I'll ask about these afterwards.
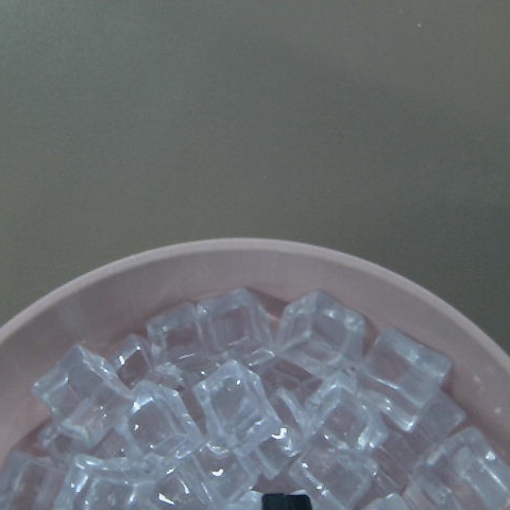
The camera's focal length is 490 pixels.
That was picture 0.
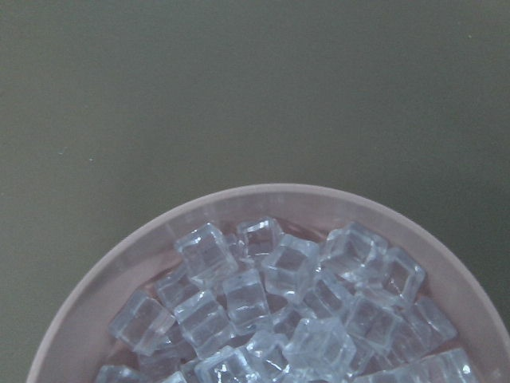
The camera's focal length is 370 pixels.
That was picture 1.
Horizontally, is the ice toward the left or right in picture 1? left
